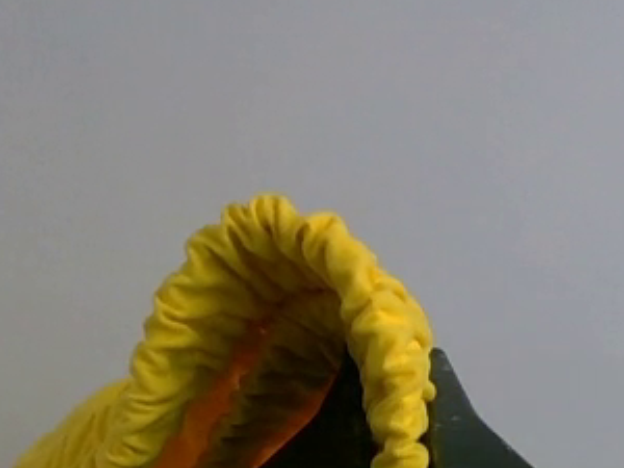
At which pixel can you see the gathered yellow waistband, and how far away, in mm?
(400, 433), 100 mm

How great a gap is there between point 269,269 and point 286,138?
18.16 inches

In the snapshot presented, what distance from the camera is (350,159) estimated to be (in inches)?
23.36

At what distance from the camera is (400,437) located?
0.326ft

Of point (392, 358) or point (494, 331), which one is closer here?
point (392, 358)

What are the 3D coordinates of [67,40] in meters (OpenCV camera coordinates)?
(-0.157, -0.124, 0.557)

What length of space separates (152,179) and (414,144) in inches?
7.31

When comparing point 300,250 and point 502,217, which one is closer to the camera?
point 300,250

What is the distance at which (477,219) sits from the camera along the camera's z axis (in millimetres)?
613

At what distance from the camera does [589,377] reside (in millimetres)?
647

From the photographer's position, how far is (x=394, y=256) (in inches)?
23.95

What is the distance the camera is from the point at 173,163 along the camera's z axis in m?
0.579

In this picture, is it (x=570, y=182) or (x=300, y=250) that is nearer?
(x=300, y=250)

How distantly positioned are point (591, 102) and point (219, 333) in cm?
53.9

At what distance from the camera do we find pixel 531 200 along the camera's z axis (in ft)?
2.024

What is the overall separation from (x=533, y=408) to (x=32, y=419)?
376 millimetres

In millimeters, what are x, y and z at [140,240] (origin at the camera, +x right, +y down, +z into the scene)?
(-117, 5, 585)

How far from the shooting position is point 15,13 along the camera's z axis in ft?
1.808
